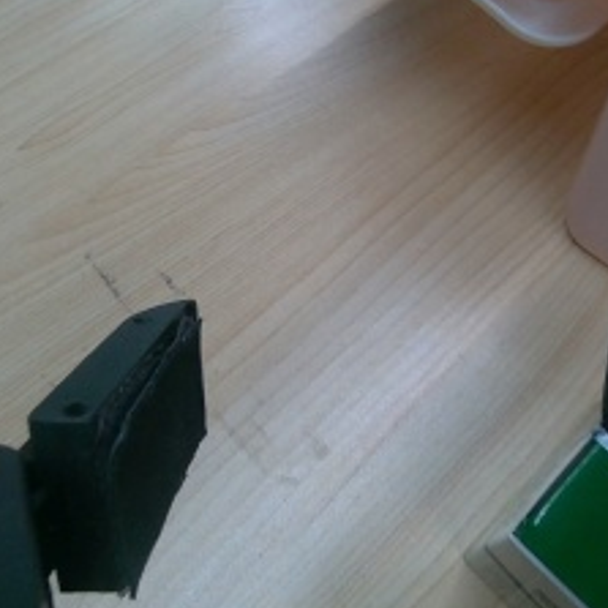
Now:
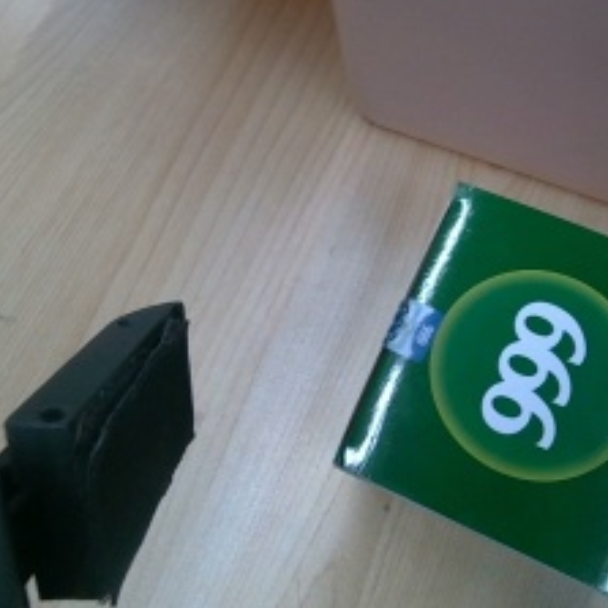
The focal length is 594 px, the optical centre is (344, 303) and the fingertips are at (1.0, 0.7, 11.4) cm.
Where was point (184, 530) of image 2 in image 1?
[266, 558]
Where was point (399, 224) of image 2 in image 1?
[574, 345]
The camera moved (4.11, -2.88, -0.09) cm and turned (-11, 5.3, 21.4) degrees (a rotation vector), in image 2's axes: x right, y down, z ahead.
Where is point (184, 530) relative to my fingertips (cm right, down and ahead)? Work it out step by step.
Same point in image 1: (266, 558)
Lens distortion: small
Without the rotation = (266, 558) rotated by (11, -5.3, -21.4) degrees = (291, 456)
Disparity in x = 291 − 184 = 107 px
Pixels from centre = 291 − 344 = -53 px
Depth = (focal length × move right − pixels from centre × move ahead) / disparity = (594 × 4.11 − (-53) × (-0.09)) / 107 = (2441.34 − 4.77) / 107 = 2436.57 / 107 = 22.8 cm
Right of the camera = (x − centre x) × depth / focal length = (184 − 344) × 22.8 / 594 = -6.1 cm
Down from the camera = (y − centre y) × depth / focal length = (530 − 303) × 22.8 / 594 = 8.7 cm
Offset = (right, down, depth) − fingertips = (-6.1, 8.7, 22.8) − (1.0, 0.7, 11.4) = (-7.1, 8.0, 11.4) cm
Is that point where the fingertips would close? no
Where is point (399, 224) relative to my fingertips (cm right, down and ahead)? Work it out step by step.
Same point in image 1: (574, 345)
Lens distortion: small
Without the rotation = (574, 345) rotated by (11, -5.3, -21.4) degrees = (496, 158)
Disparity in x = 496 − 399 = 97 px
Pixels from centre = 496 − 344 = 152 px
Depth = (focal length × move right − pixels from centre × move ahead) / disparity = (594 × 4.11 − 152 × (-0.09)) / 97 = (2441.34 − (-13.68)) / 97 = 2455.02 / 97 = 25.3 cm
Right of the camera = (x − centre x) × depth / focal length = (399 − 344) × 25.3 / 594 = 2.3 cm
Down from the camera = (y − centre y) × depth / focal length = (224 − 303) × 25.3 / 594 = -3.4 cm
Offset = (right, down, depth) − fingertips = (2.3, -3.4, 25.3) − (1.0, 0.7, 11.4) = (1.3, -4.1, 13.9) cm
Is that point where the fingertips would close? no
